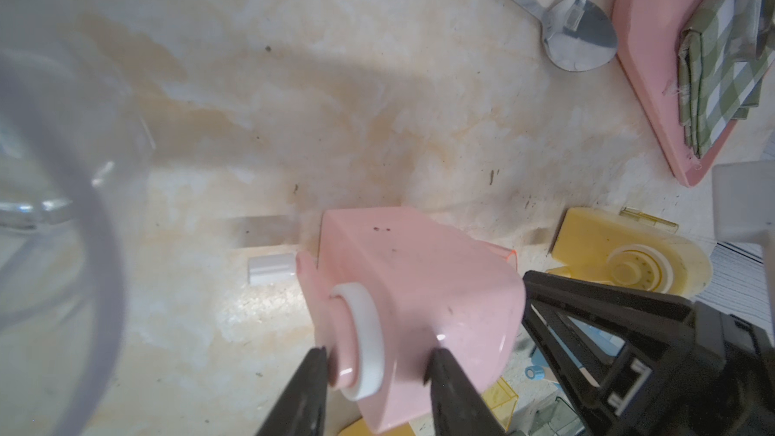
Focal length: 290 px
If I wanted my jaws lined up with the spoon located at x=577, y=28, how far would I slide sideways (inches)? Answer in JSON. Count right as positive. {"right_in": 5.0}
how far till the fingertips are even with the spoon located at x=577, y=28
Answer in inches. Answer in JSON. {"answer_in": 5.2}
